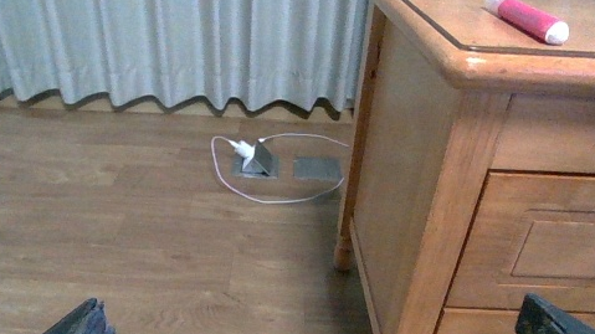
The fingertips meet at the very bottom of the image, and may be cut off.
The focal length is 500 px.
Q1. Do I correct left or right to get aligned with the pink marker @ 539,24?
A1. right

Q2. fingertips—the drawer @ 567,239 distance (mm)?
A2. 418

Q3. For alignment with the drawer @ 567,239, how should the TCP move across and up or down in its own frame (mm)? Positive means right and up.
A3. [260, -159]

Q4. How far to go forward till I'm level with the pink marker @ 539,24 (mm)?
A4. 302

